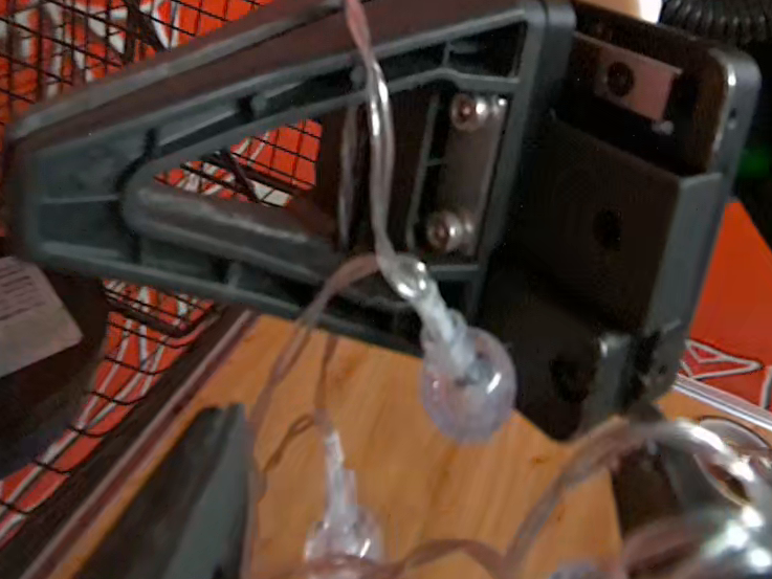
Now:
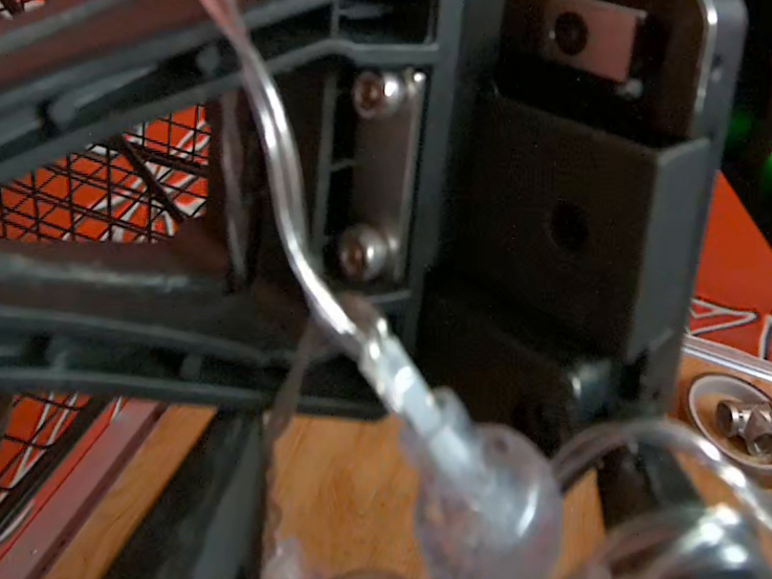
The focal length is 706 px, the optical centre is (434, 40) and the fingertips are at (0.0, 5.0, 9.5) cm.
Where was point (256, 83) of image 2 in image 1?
[374, 95]
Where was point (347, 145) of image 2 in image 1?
[439, 148]
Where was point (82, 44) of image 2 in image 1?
[276, 55]
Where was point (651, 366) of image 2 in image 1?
[661, 344]
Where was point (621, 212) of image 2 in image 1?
[648, 222]
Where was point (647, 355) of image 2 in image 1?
[659, 335]
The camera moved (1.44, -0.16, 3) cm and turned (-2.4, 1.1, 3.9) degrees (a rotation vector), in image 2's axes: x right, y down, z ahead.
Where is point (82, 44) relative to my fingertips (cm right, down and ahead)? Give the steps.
Same point in image 1: (276, 55)
Lens distortion: small
Without the rotation = (276, 55) rotated by (2.4, -1.1, -3.9) degrees = (262, 37)
Shift in x = 262 − 82 = 180 px
Pixels from centre = 262 − 434 = -172 px
Depth = (focal length × move right − pixels from centre × move ahead) / shift = (706 × 1.44 − (-172) × 3) / 180 = (1016.64 − (-516)) / 180 = 1532.64 / 180 = 8.5 cm
Right of the camera = (x − centre x) × depth / focal length = (82 − 434) × 8.5 / 706 = -4.2 cm
Down from the camera = (y − centre y) × depth / focal length = (44 − 40) × 8.5 / 706 = 0.0 cm
Offset = (right, down, depth) − fingertips = (-4.2, 0.0, 8.5) − (0.0, 5.0, 9.5) = (-4.2, -5.0, -1.0) cm
Between the fingers? no
